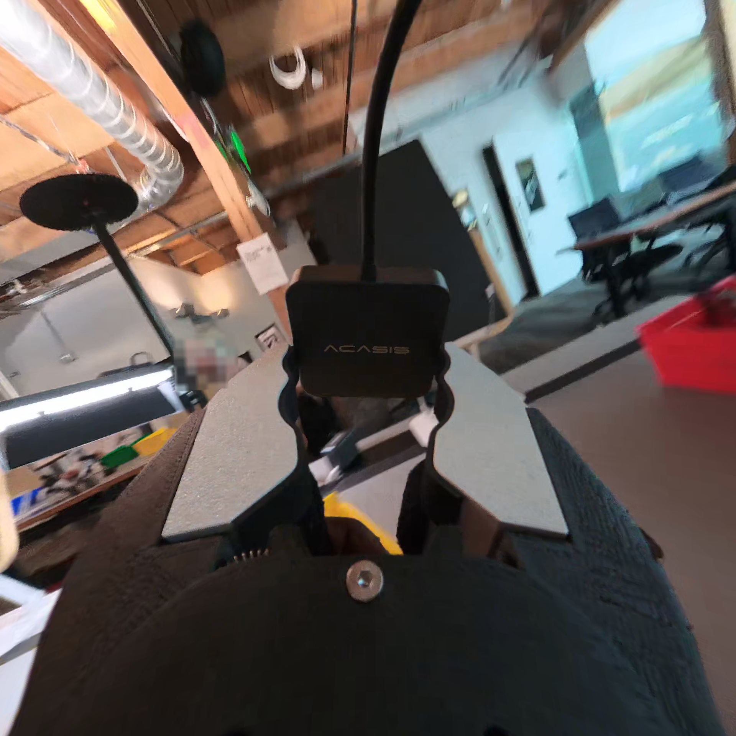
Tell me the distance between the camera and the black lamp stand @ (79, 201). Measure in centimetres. 128 centimeters
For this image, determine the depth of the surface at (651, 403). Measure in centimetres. 46 centimeters
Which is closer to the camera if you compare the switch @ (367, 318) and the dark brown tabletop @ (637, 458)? the switch
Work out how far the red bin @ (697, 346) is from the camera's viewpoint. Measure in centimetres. 41 centimeters
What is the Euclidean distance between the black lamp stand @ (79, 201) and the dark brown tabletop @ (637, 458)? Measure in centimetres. 194 centimeters
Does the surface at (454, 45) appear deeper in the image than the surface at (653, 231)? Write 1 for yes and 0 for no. 1
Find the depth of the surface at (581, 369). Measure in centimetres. 65 centimeters
